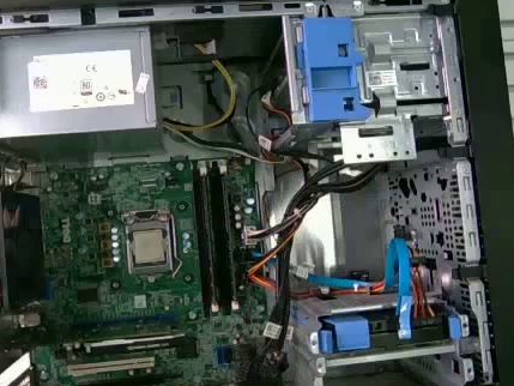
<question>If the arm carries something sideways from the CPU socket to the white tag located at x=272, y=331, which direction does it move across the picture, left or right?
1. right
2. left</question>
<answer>1.</answer>
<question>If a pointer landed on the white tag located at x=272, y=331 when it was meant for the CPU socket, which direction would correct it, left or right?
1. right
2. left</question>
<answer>2.</answer>
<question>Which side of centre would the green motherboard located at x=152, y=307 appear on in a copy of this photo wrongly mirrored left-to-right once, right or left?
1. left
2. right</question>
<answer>2.</answer>
